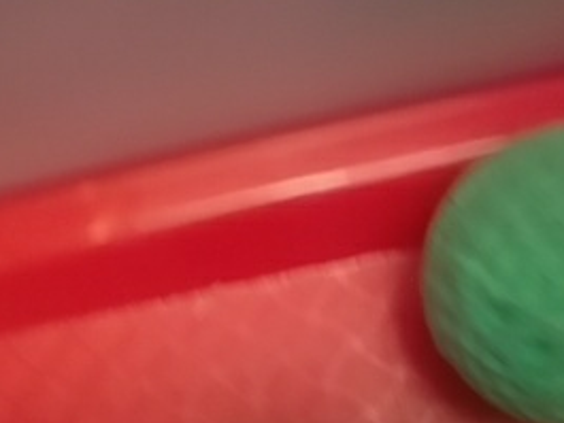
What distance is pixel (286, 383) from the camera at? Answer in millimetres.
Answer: Maybe 118 mm.
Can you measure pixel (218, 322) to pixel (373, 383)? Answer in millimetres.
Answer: Close to 28 mm.
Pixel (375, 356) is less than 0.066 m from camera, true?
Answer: no
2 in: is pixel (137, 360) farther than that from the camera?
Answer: yes
